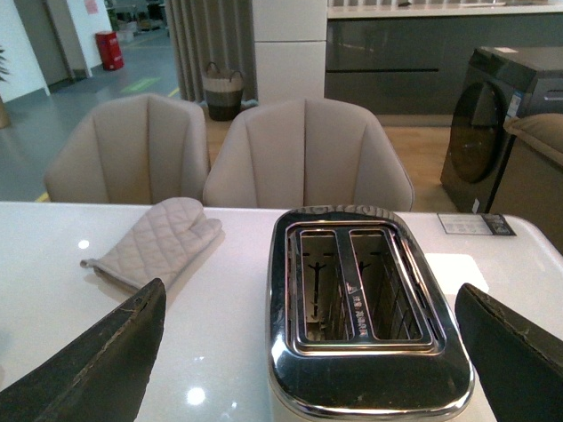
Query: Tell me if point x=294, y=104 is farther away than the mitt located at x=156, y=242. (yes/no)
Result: Yes
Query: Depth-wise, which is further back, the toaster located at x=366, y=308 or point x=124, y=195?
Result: point x=124, y=195
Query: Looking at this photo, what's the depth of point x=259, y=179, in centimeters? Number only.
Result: 90
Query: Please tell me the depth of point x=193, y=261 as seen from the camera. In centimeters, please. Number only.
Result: 63
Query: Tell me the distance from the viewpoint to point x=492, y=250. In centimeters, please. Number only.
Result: 65
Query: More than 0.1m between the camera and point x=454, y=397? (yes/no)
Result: Yes
